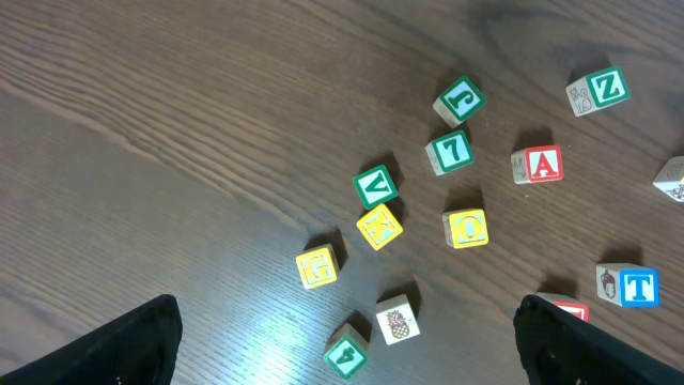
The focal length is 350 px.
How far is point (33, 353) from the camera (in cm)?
34.8
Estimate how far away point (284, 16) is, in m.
0.34
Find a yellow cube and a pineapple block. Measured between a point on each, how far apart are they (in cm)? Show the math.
Yellow cube: pixel (381, 229), depth: about 29.9 cm
Pineapple block: pixel (395, 316), depth: about 29.7 cm
Difference across the image: about 7.5 cm
Depth difference = 29.9 - 29.7 = 0.2 cm
Distance = sqrt(difference across the image^2 + depth difference^2) = sqrt(7.5^2 + 0.2^2) = 7.5 cm
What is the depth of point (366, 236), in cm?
30.0
